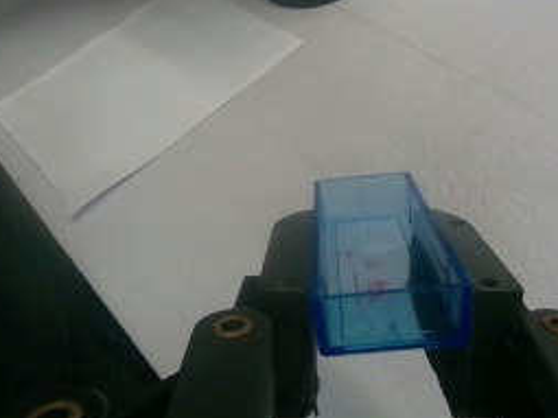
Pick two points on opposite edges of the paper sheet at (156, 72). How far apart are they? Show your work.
Actual size ~ 14.6 cm
Edge pixels: (34, 159), (243, 11)
Apparent size = sqrt((243 - 34)**2 + (159 - 11)**2) = 256 px
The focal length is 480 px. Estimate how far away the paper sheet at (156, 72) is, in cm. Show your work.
Depth = focal length * actual size / apparent size = 480 * 14.6 / 256 = 27.4 cm
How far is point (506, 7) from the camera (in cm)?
26.5
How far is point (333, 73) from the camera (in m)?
0.253
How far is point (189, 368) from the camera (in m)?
0.062
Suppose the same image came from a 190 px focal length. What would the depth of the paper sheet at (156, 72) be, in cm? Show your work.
Depth = focal length * actual size / apparent size = 190 * 14.6 / 256 = 10.8 cm
